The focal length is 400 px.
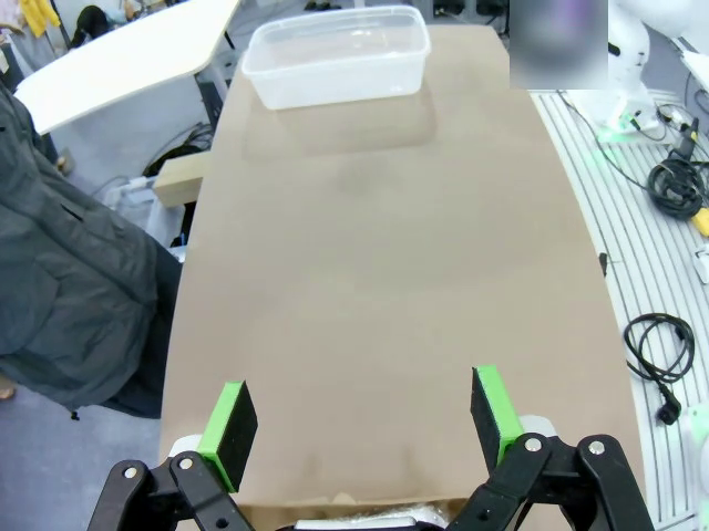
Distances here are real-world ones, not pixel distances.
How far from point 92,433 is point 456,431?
1651 millimetres

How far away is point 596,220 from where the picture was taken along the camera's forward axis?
672 mm

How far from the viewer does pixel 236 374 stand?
0.478 meters

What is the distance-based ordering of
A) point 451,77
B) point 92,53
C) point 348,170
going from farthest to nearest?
1. point 92,53
2. point 451,77
3. point 348,170

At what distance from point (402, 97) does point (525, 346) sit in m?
0.484

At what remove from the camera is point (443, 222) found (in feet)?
1.802

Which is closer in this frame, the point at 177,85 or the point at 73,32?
the point at 177,85

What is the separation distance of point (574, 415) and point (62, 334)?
2.280ft

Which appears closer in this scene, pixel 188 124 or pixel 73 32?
pixel 188 124

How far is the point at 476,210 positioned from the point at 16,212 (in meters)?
0.652

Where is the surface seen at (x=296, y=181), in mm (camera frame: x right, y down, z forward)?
(-95, -140, 614)

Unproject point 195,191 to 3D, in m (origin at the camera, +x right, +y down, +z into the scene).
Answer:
(-0.700, -0.346, 1.627)

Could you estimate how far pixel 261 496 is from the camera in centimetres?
40.4

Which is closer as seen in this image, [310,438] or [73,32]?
[310,438]

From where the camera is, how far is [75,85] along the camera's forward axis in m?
0.987

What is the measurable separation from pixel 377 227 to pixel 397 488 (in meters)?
0.340

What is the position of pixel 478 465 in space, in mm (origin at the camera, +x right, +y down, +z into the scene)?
(133, 213, 396)

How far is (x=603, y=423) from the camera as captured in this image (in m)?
0.394

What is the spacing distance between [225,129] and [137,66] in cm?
54.5

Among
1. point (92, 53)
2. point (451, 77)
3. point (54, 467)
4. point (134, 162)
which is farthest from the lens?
point (134, 162)

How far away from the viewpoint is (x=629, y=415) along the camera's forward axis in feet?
1.282

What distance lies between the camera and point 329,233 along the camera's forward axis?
22.11 inches

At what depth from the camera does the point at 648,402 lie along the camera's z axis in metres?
0.505
